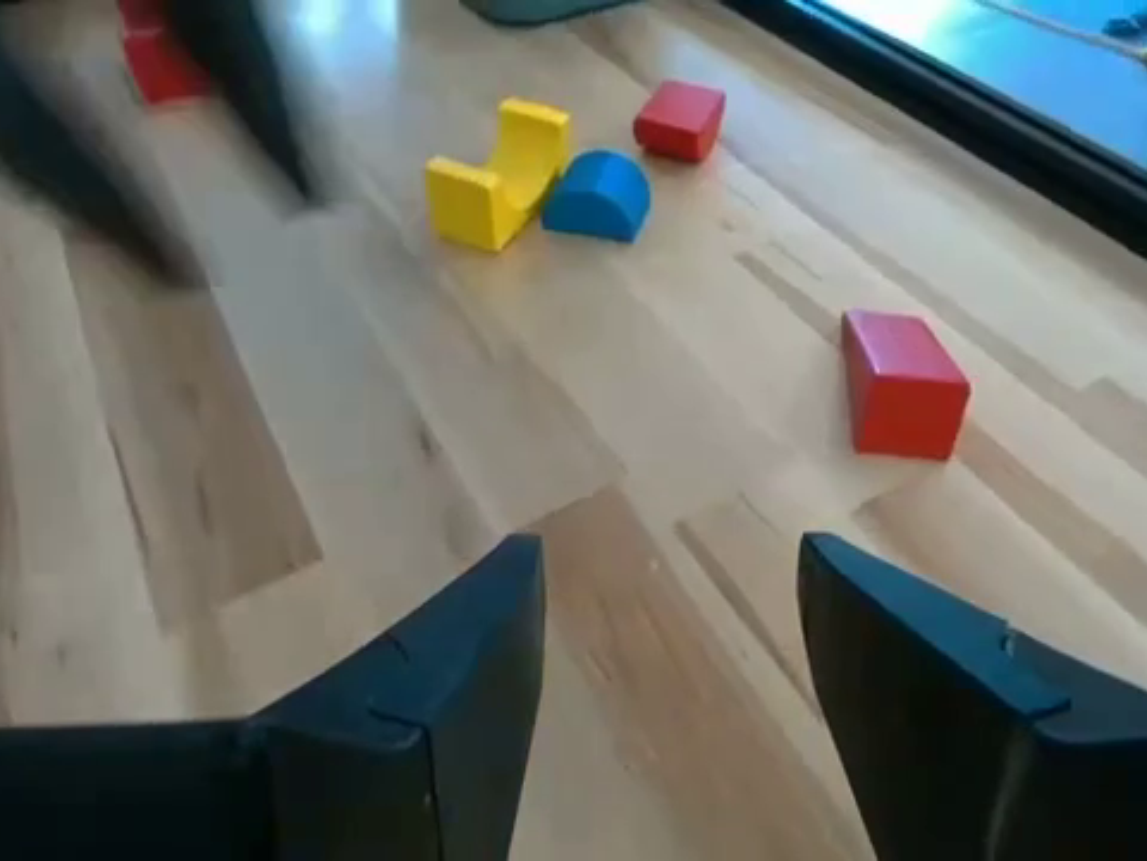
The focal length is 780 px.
Which way, right or left in the camera view, would the red bar block @ (909,386) need to slide to close the horizontal gap with the yellow arch?

left

If the camera focused exactly on the red bar block @ (909,386), would the red cube @ (684,108) be blurred because it lies in front of the focus or behind the focus?

behind the focus

To check whether a tray fits between them, you run a ruler from the yellow arch toward the red bar block @ (909,386). Which way in the picture does it point, left or right?

right

